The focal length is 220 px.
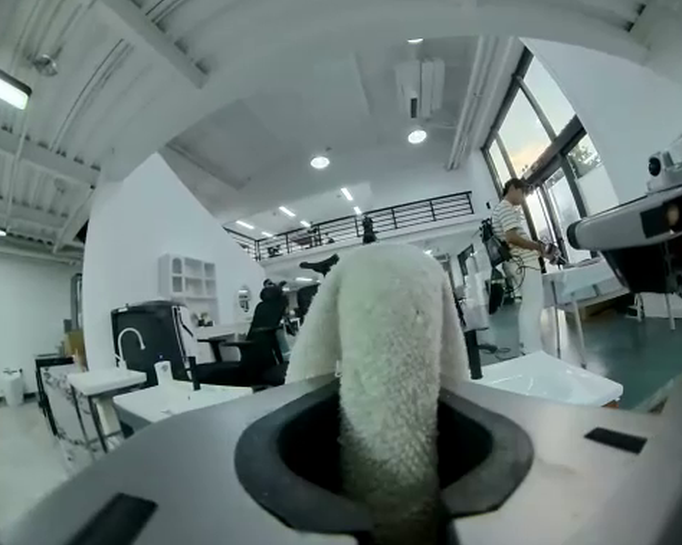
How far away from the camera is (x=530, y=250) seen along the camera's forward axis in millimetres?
1567

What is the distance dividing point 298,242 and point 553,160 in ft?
23.894

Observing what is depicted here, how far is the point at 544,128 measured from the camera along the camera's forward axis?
257.0 centimetres

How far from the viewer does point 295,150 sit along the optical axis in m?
6.020

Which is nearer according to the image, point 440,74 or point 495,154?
point 440,74

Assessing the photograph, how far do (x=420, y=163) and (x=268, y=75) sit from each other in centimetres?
624.4

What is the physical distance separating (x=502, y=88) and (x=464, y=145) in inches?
85.02

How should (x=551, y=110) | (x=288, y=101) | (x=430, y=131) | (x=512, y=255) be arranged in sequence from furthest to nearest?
(x=430, y=131), (x=288, y=101), (x=551, y=110), (x=512, y=255)

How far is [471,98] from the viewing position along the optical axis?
3626mm

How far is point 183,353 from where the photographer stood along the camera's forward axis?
6.222 ft

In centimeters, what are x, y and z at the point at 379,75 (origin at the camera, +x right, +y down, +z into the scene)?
(70.6, -450.3, 383.9)

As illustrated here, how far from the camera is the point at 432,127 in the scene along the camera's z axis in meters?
5.223

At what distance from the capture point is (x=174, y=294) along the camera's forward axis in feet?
10.171

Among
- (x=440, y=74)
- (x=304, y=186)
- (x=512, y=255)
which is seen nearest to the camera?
(x=512, y=255)

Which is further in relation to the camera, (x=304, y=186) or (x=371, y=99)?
(x=304, y=186)

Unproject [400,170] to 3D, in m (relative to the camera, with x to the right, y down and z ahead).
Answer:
(1.874, -3.350, 6.449)

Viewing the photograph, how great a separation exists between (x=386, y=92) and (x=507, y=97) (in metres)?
2.935

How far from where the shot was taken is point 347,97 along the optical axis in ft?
14.577

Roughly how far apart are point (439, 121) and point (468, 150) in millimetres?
1284

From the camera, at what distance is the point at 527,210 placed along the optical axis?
3.954m

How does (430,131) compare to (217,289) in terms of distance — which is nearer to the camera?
(217,289)

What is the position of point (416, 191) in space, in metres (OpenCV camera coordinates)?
(2.419, -2.659, 6.520)

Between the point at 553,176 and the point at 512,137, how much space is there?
169.4cm
